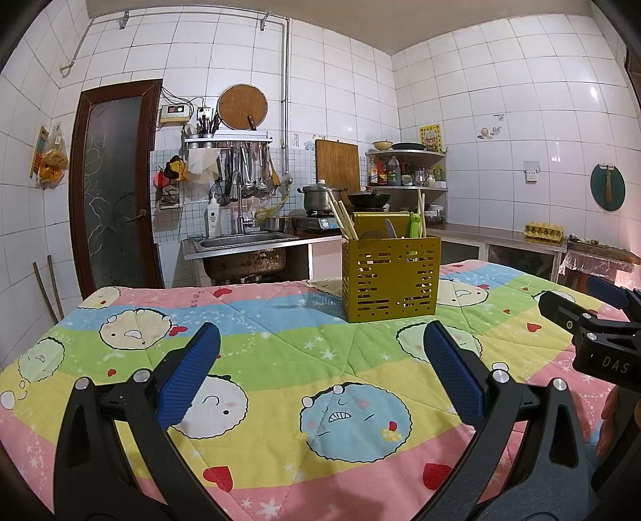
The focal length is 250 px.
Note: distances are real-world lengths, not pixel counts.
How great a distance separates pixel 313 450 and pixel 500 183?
2165 millimetres

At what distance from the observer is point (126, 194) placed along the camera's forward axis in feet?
3.857

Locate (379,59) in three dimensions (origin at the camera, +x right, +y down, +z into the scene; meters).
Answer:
(0.658, -2.161, 2.044)

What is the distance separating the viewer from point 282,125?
1644 millimetres

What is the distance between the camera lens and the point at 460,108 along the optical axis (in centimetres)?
168.1

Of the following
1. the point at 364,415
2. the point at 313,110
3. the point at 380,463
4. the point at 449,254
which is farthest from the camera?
the point at 313,110

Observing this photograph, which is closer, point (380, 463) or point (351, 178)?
point (380, 463)

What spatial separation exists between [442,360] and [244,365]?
24.0 cm

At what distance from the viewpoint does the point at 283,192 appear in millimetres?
1705

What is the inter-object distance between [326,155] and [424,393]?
1.904 metres

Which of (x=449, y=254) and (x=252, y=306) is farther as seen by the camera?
(x=449, y=254)

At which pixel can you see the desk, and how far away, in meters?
(256, 392), 0.216 meters

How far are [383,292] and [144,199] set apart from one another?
153.5 centimetres

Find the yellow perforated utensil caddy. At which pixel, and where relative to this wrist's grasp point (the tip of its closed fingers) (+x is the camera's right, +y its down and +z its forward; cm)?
(391, 278), offset (10.7, 0.0, 23.3)

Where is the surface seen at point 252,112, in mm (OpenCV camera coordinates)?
(-478, -1000, 1488)

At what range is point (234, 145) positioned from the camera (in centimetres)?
142.7

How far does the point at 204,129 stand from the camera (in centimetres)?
130.4

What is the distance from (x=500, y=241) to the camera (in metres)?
1.186

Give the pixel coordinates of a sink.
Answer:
(244, 242)

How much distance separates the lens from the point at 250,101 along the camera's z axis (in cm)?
145.8
